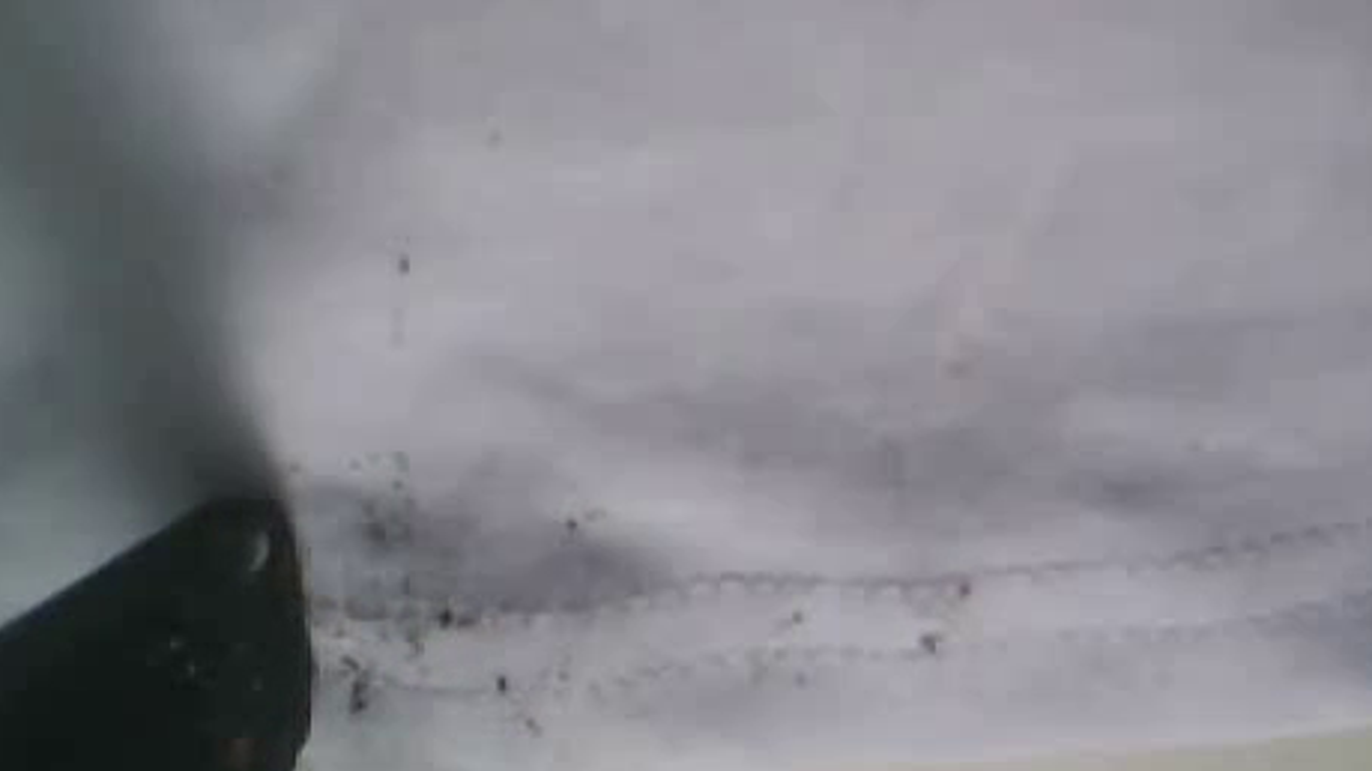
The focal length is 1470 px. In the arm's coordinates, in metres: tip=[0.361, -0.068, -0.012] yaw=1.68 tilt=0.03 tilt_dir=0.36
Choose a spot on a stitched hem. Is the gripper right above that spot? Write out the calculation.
Stitched hem: pixel (919, 635)
Going straight down, the gripper lands at: (876, 586)
Offset right in the image ≈ 0.004 m
Offset up in the image ≈ -0.004 m
Image right, in the arm's axes = (cos(yaw), sin(yaw)) = (cos(1.68), sin(1.68)) = (-0.109, 0.994)
Image up, in the arm's axes = (-sin(yaw), cos(yaw)) = (-0.994, -0.109)
Move = offset right · image right + offset up · image up = 0.004 · (-0.109, 0.994) + (-0.004) · (-0.994, -0.109) = (0.004, 0.004) m
Target = tip + move = (0.361, -0.068) + (0.004, 0.004) = (0.365, -0.064) m
Distance to move = √(0.004² + 0.004²) = 0.006 m
Lined up (within 0.02 m)? 0.006 < 0.02, so yes
